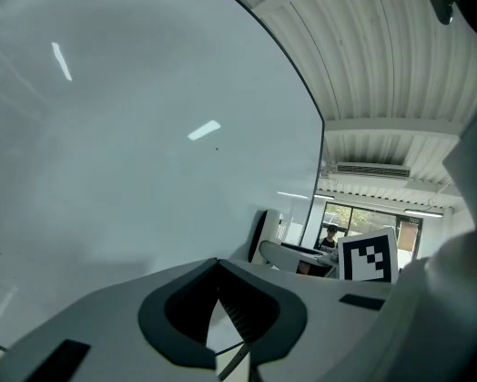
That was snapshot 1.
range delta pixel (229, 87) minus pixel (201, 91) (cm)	3.0
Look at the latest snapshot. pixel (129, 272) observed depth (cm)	13.1
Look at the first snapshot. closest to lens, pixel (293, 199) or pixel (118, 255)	pixel (118, 255)
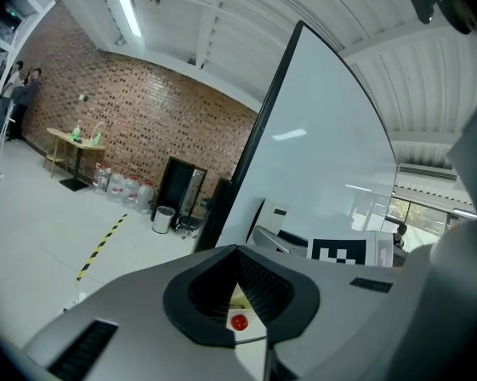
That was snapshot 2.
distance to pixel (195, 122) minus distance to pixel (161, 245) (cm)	50.8
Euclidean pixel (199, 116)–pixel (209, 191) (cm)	139.8
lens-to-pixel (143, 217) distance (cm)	181.4
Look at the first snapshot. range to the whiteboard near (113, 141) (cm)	10.9
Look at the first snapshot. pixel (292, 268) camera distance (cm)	19.8
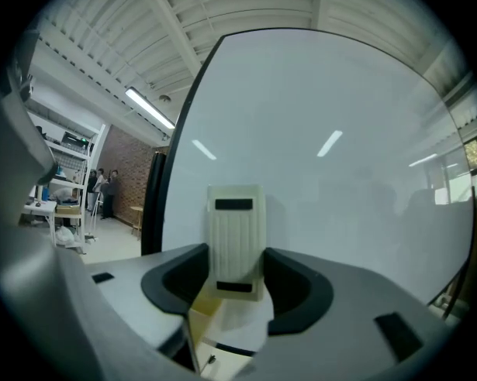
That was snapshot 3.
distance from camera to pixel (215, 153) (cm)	15.8
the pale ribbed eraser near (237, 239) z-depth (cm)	10.1
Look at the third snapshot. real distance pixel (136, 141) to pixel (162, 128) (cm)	176.5
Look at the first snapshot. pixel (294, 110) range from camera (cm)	34.6
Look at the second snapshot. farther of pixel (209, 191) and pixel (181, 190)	pixel (209, 191)
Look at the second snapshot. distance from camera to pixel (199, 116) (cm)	200.5
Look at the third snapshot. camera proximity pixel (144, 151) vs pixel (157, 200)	pixel (157, 200)
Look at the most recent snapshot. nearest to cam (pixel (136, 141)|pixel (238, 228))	pixel (238, 228)
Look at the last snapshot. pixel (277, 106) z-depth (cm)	15.1
